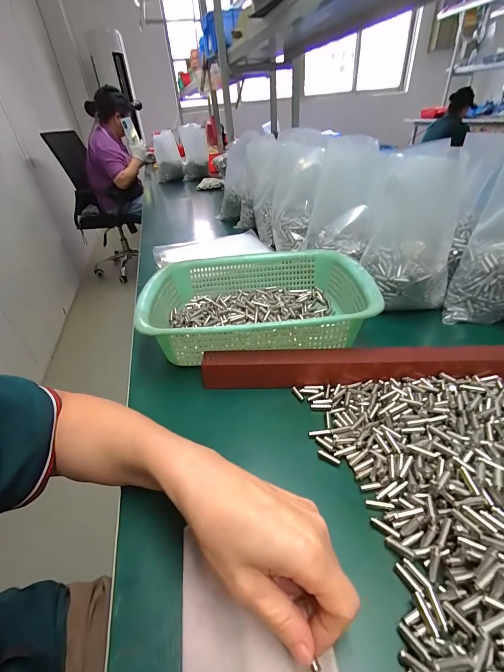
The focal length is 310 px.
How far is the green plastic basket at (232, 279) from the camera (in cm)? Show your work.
Opposite edges: (133, 320), (382, 295)
True span ≈ 35.6 cm
Apparent span = √((382 − 133)² + (320 − 295)²) = 250 px
Distance = focal length × true span ÷ apparent span = 310 × 35.6 ÷ 250 = 44.1 cm
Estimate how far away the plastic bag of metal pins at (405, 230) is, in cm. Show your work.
Opposite edges: (423, 154), (397, 310)
True span ≈ 23.3 cm
Apparent span = √((423 − 397)² + (310 − 154)²) = 158 px
Distance = focal length × true span ÷ apparent span = 310 × 23.3 ÷ 158 = 45.7 cm
